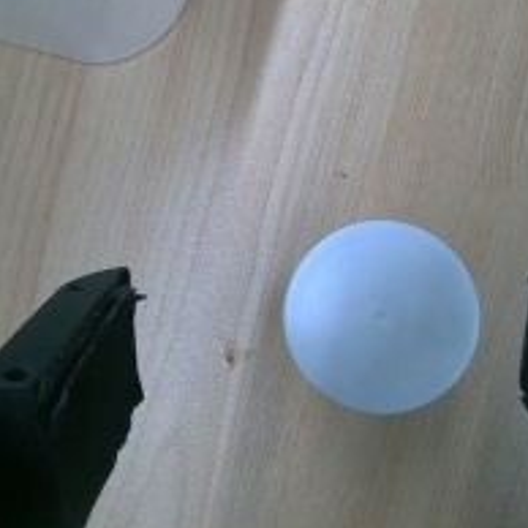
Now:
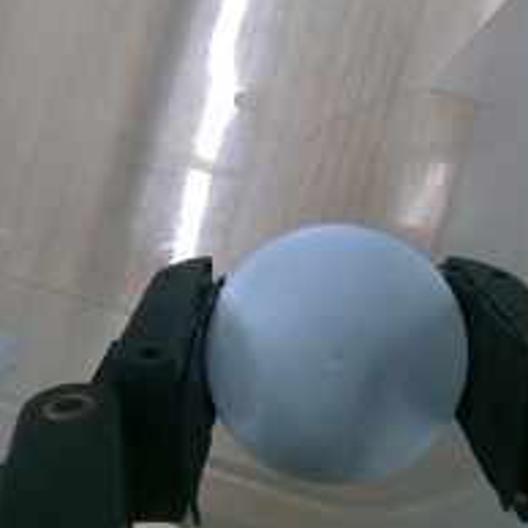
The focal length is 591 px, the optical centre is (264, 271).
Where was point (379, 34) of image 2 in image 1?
out of view
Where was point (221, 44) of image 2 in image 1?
out of view
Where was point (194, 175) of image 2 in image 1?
out of view
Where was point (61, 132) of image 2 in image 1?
out of view
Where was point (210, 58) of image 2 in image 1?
out of view
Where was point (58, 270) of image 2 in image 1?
out of view
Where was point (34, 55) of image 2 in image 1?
out of view
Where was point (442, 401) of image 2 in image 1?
moved
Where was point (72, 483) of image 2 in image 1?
on the gripper
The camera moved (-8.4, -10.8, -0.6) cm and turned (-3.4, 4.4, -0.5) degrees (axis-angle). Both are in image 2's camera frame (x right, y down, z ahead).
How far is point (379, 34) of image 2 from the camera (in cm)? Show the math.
Same point in image 1: out of view, so can't triangulate
Depth ≈ 17.6 cm
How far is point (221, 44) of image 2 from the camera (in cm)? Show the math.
Same point in image 1: out of view, so can't triangulate
Depth ≈ 17.7 cm
